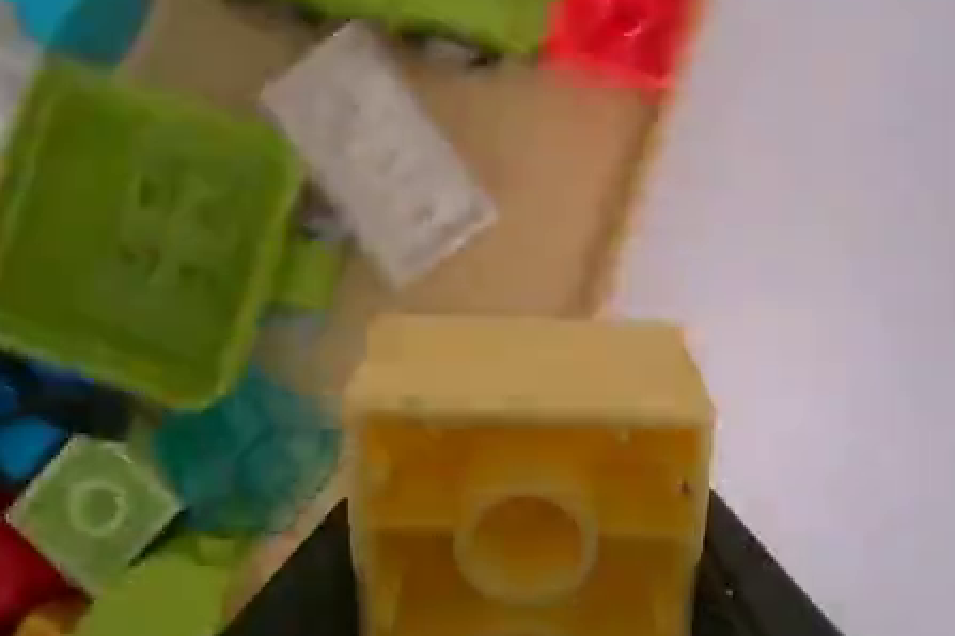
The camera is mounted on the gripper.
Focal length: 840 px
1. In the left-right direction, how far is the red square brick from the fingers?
1.0 inches right
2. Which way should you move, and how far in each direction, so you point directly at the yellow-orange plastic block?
0.0 inches left / 0.7 inches up
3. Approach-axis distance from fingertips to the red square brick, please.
5.6 inches
